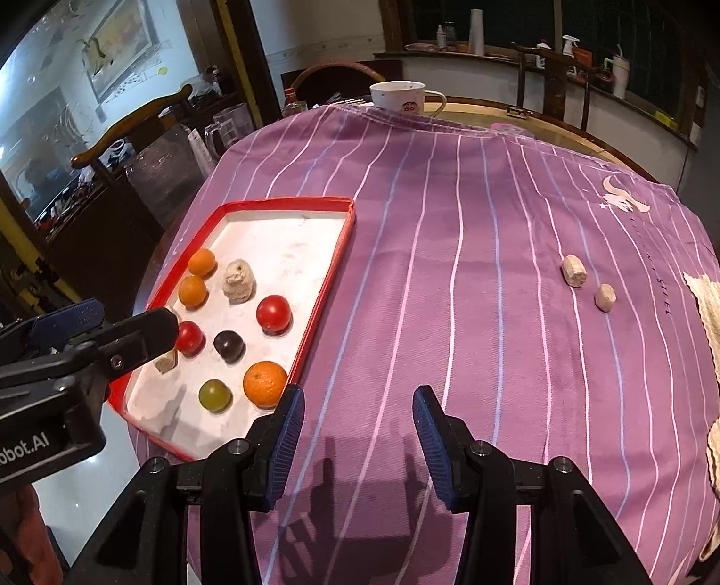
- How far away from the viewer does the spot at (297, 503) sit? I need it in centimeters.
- roughly 16.0cm
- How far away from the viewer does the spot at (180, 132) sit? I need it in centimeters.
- roughly 62.3cm
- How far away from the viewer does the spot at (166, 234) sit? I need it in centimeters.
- roughly 47.7cm
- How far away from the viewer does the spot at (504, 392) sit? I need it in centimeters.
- roughly 19.1cm
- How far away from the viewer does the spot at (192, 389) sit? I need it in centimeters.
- roughly 22.5cm
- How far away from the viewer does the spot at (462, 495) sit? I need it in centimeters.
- roughly 5.7cm
